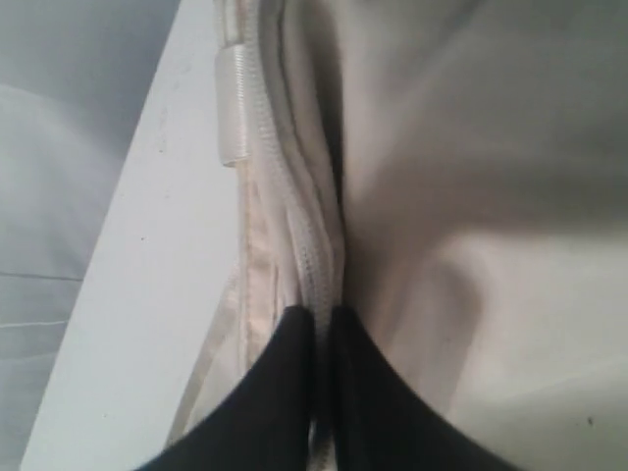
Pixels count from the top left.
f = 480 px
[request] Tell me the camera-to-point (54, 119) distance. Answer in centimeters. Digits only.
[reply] 43.9
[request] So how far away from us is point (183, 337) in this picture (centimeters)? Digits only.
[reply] 35.1
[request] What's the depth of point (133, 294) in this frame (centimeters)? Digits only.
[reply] 39.9
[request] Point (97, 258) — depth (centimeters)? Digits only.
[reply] 44.3
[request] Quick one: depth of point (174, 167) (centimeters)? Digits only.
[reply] 40.3
